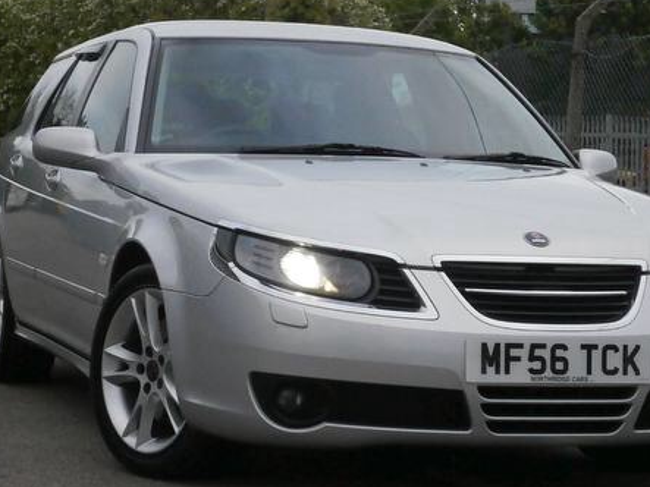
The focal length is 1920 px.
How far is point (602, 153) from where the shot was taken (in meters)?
7.33

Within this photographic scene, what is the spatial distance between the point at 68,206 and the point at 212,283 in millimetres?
1681

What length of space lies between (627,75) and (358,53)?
851 cm

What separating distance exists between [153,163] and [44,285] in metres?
1.16

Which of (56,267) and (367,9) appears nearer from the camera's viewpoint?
(56,267)

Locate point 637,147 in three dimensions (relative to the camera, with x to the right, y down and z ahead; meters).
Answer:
(2.44, -0.75, 14.94)

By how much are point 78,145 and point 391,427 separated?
1.99 metres

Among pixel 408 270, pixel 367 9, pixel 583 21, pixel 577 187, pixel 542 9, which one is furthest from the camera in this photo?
pixel 542 9

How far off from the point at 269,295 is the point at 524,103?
2370 millimetres

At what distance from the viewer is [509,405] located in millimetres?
5440

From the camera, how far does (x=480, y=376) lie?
17.6 feet

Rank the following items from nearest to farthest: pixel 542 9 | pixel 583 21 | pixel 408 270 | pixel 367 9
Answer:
1. pixel 408 270
2. pixel 583 21
3. pixel 367 9
4. pixel 542 9

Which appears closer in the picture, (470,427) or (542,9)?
(470,427)

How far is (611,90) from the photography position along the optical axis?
51.4 feet

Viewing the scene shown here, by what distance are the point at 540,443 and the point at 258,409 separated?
813mm

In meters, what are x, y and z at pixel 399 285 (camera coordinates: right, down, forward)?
(0.21, 0.12, 5.42)

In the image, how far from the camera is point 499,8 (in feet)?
177

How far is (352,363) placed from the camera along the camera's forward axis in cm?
536

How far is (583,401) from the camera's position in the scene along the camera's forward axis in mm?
5460

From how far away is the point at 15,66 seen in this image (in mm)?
26550

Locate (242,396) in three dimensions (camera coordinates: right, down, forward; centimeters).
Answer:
(-24, 44, 552)

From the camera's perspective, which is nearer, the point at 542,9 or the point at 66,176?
the point at 66,176

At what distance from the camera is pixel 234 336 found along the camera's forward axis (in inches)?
217
